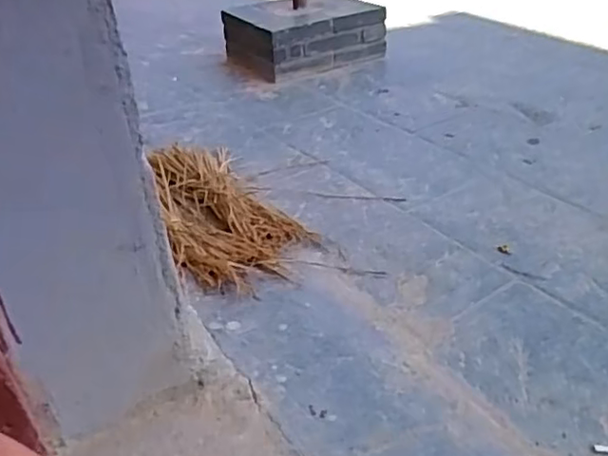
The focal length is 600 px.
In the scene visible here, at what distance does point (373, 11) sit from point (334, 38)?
21.4 centimetres

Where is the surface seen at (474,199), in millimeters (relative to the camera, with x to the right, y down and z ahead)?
(376, -64, 1308)

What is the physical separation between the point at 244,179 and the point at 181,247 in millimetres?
315

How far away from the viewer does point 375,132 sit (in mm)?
1606

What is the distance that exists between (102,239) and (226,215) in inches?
21.04

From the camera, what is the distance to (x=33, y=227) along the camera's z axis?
654 millimetres

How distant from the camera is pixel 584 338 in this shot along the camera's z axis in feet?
3.052

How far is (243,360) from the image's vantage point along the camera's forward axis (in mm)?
851

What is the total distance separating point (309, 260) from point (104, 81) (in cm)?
62.0

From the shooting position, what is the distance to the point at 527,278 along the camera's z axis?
106.9 centimetres

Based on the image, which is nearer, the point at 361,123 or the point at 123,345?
the point at 123,345

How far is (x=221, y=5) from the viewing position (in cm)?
241.3

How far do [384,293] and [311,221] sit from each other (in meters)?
0.264

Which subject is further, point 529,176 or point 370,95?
point 370,95

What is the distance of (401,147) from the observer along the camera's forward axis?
1.527 meters

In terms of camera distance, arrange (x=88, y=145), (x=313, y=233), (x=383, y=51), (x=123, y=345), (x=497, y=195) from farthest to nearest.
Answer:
(x=383, y=51), (x=497, y=195), (x=313, y=233), (x=123, y=345), (x=88, y=145)

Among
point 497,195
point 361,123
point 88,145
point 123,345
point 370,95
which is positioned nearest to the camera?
point 88,145

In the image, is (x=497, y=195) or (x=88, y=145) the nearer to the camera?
(x=88, y=145)

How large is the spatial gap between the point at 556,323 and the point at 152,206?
672 mm

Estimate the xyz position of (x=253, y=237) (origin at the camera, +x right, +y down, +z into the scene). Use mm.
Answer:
(-92, 16, 1102)

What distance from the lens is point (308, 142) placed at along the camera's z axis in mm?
1564

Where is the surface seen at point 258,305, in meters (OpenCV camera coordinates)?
(-0.072, 0.124, 0.966)

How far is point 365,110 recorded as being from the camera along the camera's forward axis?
5.680 ft
